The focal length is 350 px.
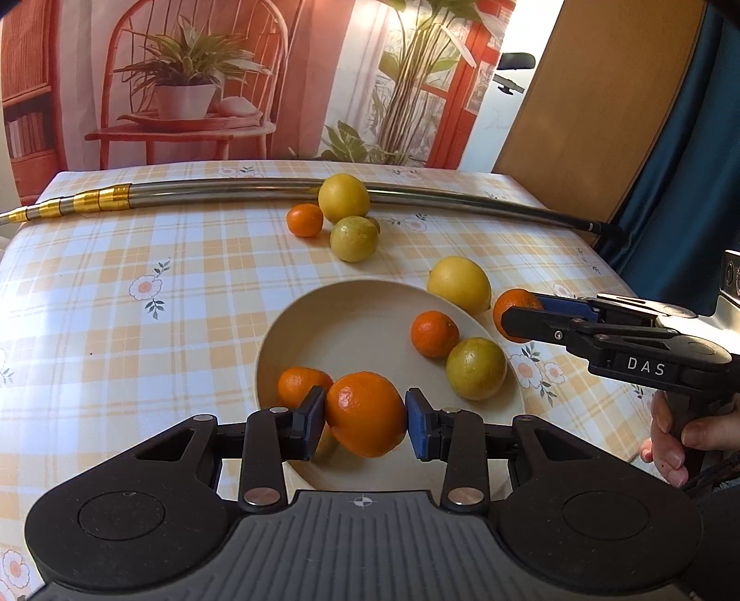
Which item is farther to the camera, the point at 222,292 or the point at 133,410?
the point at 222,292

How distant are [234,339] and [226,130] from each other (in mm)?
633

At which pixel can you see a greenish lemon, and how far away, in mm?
(476, 367), 236 mm

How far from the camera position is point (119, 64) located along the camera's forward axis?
17.48 inches

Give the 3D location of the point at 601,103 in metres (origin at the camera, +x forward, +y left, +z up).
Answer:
(0.509, -0.510, 0.449)

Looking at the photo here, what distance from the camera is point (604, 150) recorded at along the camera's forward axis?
0.567m

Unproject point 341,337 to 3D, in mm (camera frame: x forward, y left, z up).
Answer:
(271, 17, -19)

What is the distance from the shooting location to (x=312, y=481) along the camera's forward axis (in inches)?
6.92

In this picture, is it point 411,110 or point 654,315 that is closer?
point 654,315

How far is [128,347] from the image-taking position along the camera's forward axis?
219 millimetres

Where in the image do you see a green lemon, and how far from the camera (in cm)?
(354, 238), 32.3 cm

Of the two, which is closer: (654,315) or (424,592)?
(424,592)

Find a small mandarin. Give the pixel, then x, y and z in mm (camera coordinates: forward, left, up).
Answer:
(304, 220), at (339, 60, 93)

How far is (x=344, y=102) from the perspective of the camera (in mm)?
694

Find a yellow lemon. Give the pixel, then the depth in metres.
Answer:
[459,284], 0.297 metres

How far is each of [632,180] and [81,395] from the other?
963mm

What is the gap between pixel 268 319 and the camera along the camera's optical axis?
0.900 feet

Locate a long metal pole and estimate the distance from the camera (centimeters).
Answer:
(207, 189), 35.0 centimeters

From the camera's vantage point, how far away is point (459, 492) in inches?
2.38

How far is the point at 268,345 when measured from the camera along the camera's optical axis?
22.4cm

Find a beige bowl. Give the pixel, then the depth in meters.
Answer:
(352, 298), 0.285 meters

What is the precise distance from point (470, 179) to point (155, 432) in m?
0.653

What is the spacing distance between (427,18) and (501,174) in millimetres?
420
